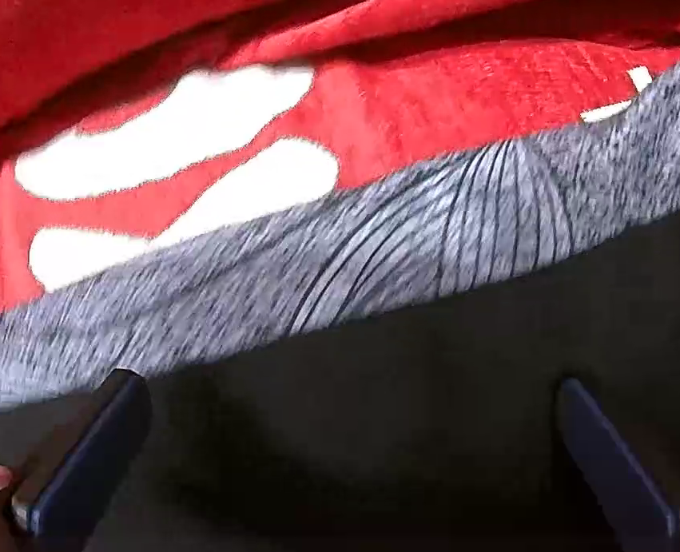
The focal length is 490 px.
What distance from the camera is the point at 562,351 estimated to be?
107 millimetres

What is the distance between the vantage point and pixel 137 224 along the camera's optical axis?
0.489 feet

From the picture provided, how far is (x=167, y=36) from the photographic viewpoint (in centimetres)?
12.8

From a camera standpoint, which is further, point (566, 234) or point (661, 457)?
point (566, 234)

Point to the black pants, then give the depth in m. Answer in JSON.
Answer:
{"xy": [507, 406], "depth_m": 0.105}

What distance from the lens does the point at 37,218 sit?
0.519 feet

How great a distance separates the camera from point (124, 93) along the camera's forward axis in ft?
0.51

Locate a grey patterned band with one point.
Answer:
(427, 213)

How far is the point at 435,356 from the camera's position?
0.11m

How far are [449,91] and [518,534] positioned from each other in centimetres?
12.1

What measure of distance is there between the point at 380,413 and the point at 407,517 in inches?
1.00

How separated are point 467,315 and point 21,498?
0.10 metres

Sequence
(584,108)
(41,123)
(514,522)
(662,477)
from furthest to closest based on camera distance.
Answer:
(41,123) > (584,108) > (514,522) > (662,477)

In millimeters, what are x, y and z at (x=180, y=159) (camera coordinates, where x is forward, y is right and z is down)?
(150, -52, -37)

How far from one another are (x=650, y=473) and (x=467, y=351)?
52mm

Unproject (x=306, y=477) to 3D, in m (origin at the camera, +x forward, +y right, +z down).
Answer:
(0.108, -0.008, 0.047)

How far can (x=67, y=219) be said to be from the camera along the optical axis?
0.510ft

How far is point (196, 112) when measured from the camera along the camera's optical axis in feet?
0.50

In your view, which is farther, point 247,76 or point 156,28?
point 247,76
